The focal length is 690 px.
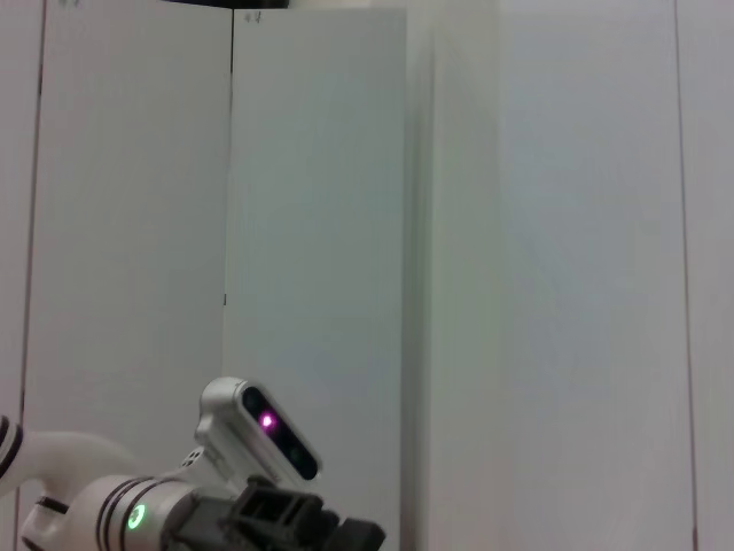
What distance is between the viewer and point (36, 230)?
4.873 ft

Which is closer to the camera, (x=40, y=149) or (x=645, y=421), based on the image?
(x=645, y=421)

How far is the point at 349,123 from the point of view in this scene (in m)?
1.497

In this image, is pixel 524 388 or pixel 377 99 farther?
pixel 377 99

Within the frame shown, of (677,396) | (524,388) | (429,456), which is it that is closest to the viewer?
(677,396)

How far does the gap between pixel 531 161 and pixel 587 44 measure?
0.171 m

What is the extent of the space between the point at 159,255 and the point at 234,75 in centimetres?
42.2

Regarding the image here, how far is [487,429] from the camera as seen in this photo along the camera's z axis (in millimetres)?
1012

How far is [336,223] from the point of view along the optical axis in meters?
1.492

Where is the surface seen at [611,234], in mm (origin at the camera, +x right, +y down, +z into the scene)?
(237, -43, 699)

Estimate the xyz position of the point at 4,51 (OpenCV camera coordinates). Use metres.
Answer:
(-0.790, -0.483, 1.493)

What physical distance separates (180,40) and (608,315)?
1.183 metres

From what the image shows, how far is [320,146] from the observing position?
1.501 m

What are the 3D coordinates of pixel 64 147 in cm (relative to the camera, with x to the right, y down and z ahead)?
(-66.3, -27.8, 150.0)

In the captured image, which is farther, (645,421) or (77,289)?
(77,289)

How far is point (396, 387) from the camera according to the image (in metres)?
1.456

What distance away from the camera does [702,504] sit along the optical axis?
56.8 cm

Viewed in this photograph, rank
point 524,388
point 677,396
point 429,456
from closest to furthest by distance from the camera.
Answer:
point 677,396 < point 524,388 < point 429,456

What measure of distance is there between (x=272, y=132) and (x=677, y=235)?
3.481 ft

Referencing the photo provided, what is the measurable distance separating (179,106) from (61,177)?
292 mm

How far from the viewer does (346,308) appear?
1.476m

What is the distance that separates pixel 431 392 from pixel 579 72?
2.233 ft

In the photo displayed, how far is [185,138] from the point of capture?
151.5 centimetres
